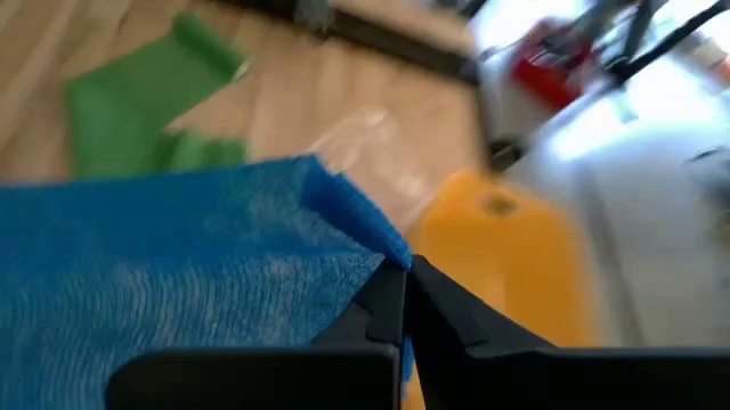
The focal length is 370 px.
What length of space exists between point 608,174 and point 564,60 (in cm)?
78.1

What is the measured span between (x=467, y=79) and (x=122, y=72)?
0.523m

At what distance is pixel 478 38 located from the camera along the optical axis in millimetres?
731

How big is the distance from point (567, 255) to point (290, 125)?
369 mm

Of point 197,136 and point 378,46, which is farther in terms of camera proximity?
point 378,46

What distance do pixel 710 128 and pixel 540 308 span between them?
395.1cm

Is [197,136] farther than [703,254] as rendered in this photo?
No

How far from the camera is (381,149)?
51.6 cm

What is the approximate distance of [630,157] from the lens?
2492 mm

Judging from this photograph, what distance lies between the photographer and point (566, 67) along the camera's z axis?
2.321 metres

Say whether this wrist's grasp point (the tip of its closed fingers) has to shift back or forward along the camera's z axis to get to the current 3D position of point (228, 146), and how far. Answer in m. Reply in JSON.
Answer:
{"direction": "forward", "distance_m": 0.310}

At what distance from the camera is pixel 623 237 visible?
82.38 inches

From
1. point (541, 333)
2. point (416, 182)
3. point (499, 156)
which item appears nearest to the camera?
point (541, 333)

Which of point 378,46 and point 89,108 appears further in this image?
point 378,46

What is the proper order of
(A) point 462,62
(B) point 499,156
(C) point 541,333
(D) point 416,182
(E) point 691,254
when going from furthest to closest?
(E) point 691,254 > (A) point 462,62 > (B) point 499,156 > (D) point 416,182 > (C) point 541,333

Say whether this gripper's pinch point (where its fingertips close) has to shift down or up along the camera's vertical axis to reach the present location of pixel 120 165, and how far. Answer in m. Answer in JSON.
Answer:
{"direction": "up", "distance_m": 0.059}

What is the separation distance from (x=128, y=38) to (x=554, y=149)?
7.336 feet

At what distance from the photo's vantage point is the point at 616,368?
0.035 meters

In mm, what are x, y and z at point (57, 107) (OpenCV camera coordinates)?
(-319, -100, 370)

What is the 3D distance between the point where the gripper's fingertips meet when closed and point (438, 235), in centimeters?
36.3

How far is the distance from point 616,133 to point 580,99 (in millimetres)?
350

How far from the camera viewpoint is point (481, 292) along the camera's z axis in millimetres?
474

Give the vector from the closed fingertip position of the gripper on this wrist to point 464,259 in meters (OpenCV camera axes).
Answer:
(0.111, 0.051, 0.376)

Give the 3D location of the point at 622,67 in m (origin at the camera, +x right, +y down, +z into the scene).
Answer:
(1.922, -1.066, 2.810)

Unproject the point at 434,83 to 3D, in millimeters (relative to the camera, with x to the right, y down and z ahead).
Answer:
(105, -209, 629)

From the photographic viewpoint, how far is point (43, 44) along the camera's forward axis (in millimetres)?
393

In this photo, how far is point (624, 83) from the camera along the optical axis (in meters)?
2.896
